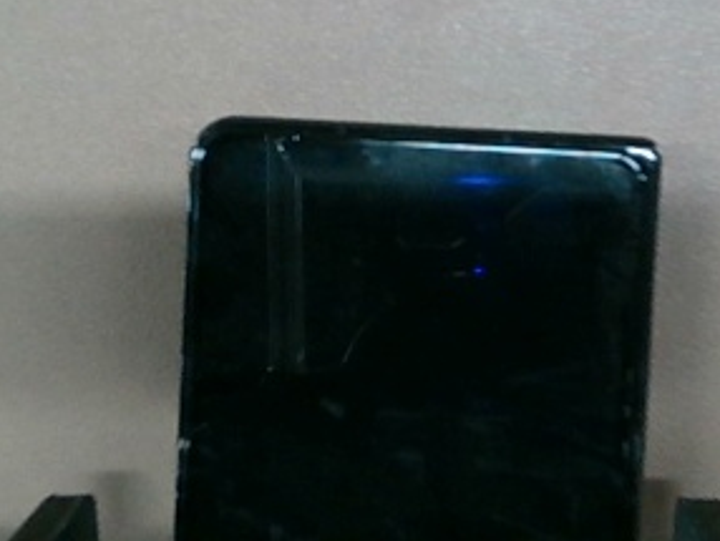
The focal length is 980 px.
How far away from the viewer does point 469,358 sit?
0.144 metres

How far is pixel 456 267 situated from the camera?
0.142 m

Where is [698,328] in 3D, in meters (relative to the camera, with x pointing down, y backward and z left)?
(0.009, -0.152, -0.054)

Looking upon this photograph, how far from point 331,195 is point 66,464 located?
0.066 metres

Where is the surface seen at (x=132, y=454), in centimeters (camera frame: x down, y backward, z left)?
(2.9, -16.8, 3.7)

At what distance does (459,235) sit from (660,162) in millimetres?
31

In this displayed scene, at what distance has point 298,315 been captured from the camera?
146mm

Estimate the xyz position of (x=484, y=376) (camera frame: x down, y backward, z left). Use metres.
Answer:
(0.015, -0.144, -0.018)

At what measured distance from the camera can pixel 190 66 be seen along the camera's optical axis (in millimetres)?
155

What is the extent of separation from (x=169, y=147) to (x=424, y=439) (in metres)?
0.061

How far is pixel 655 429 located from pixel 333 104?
0.073m

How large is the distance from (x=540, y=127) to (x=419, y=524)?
62mm

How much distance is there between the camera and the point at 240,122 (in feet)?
0.476

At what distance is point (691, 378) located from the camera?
0.505ft

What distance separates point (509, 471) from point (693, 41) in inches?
2.79

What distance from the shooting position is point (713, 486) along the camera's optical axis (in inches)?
6.16

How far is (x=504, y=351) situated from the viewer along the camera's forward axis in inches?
5.64

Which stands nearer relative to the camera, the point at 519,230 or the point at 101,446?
the point at 519,230

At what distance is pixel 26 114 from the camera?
0.525 ft

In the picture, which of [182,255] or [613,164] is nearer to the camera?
[613,164]
